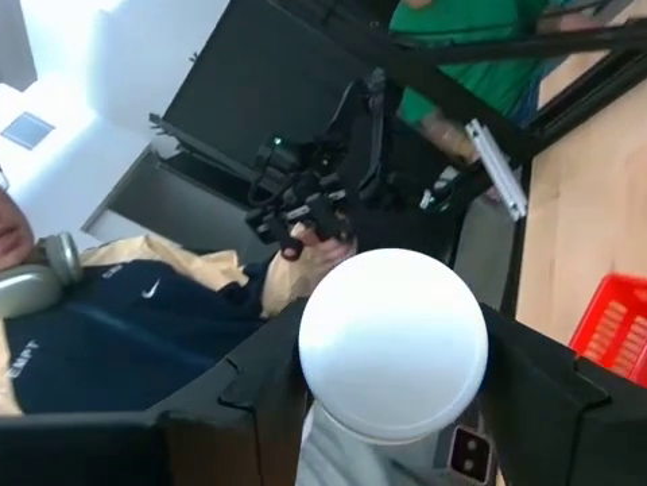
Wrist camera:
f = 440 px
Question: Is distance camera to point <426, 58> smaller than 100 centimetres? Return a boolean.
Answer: True

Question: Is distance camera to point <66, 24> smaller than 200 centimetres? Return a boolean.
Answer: False

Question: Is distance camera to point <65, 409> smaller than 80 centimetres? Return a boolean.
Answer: True

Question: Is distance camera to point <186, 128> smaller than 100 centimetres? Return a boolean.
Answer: False

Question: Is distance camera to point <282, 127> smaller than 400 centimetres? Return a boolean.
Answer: True

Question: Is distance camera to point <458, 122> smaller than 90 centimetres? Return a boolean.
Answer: True

